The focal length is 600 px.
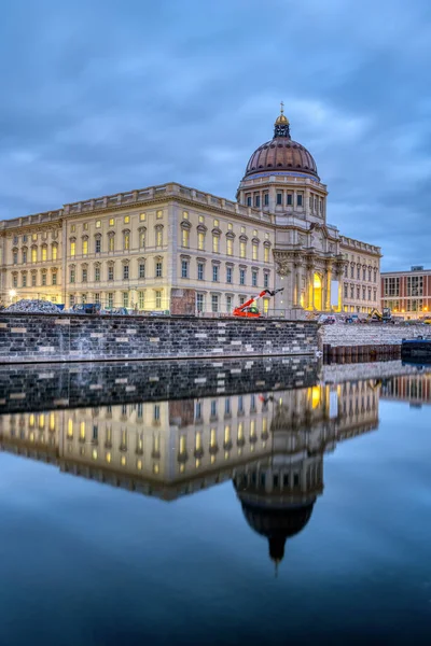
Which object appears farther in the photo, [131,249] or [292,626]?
[131,249]

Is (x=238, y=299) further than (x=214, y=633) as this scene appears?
Yes

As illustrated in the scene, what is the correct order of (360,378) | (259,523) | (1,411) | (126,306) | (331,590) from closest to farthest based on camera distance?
1. (331,590)
2. (259,523)
3. (1,411)
4. (360,378)
5. (126,306)

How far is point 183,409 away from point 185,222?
51574 millimetres

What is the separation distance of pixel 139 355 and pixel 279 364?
901cm

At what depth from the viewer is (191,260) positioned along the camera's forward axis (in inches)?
2645

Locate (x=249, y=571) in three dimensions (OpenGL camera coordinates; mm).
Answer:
(310, -2271, -5477)

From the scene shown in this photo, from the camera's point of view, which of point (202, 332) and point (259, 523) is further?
point (202, 332)

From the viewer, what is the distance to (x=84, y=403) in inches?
674

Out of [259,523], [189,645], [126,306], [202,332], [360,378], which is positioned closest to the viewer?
[189,645]

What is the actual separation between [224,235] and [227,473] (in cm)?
6485

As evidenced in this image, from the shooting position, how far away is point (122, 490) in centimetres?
812

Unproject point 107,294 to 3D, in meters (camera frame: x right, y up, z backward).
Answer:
(-12.78, 3.37, -70.69)

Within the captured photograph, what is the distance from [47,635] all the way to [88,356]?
31.0 metres

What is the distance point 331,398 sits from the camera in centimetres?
2019

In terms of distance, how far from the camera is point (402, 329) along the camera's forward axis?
7731 centimetres

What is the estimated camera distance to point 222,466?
30.9ft

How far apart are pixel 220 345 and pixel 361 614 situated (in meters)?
37.7

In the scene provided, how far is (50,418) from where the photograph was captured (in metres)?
14.2

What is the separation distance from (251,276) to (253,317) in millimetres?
28319

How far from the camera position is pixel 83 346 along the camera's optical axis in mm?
34438

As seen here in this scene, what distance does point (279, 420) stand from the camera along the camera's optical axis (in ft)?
47.8

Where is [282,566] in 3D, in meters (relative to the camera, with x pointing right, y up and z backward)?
(0.63, -2.28, -5.61)
